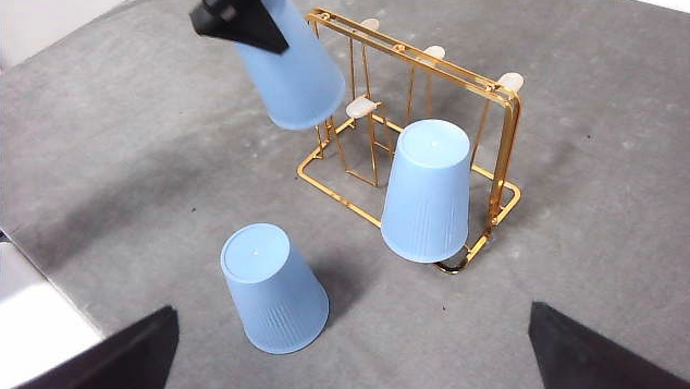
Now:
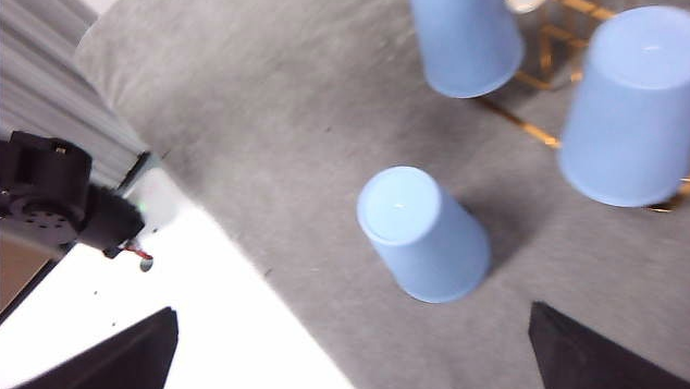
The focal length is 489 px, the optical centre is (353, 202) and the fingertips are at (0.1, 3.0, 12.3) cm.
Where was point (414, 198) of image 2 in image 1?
[269, 245]
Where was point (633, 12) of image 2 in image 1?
[424, 121]
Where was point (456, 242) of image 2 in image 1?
[303, 289]
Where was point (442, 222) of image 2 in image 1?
[291, 266]
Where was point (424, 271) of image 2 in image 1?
[275, 317]
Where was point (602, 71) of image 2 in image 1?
[405, 157]
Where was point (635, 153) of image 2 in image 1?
[427, 215]
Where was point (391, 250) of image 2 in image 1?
[245, 289]
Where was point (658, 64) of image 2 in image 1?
[441, 152]
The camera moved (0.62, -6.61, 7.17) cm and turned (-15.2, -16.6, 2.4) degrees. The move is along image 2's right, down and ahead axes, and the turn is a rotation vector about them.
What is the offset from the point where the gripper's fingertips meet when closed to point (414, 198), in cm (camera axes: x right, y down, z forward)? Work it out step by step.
Same point in image 1: (269, 245)
Lens distortion: small
Corrected for the turn = (269, 245) rotated by (15.2, 16.6, -2.4) degrees = (412, 114)
Parallax in y = 114 − 198 = -84 px
Pixels from centre = 114 − 202 = -88 px
Depth = (focal length × move down − pixels from centre × move ahead) / parallax = (489 × (-6.61) − (-88) × 7.17) / (-84) = (-3232.29 − (-630.96)) / (-84) = -2601.33 / (-84) = 31.0 cm
Right of the camera = (x − centre x) × depth / focal length = (414 − 353) × 31.0 / 489 = 3.9 cm
Down from the camera = (y − centre y) × depth / focal length = (198 − 202) × 31.0 / 489 = -0.3 cm
Offset = (right, down, depth) − fingertips = (3.9, -0.3, 31.0) − (0.1, 3.0, 12.3) = (3.8, -3.3, 18.7) cm
Between the fingers? no
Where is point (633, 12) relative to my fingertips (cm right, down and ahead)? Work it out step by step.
Same point in image 1: (424, 121)
Lens distortion: small
Corrected for the turn = (424, 121) rotated by (15.2, 16.6, -2.4) degrees = (587, -45)
Parallax in y = -45 − 12 = -57 px
Pixels from centre = -45 − 202 = -247 px
Depth = (focal length × move down − pixels from centre × move ahead) / parallax = (489 × (-6.61) − (-247) × 7.17) / (-57) = (-3232.29 − (-1770.99)) / (-57) = -1461.3 / (-57) = 25.6 cm
Right of the camera = (x − centre x) × depth / focal length = (633 − 353) × 25.6 / 489 = 14.7 cm
Down from the camera = (y − centre y) × depth / focal length = (12 − 202) × 25.6 / 489 = -9.9 cm
Offset = (right, down, depth) − fingertips = (14.7, -9.9, 25.6) − (0.1, 3.0, 12.3) = (14.6, -12.9, 13.3) cm
Between the fingers? no
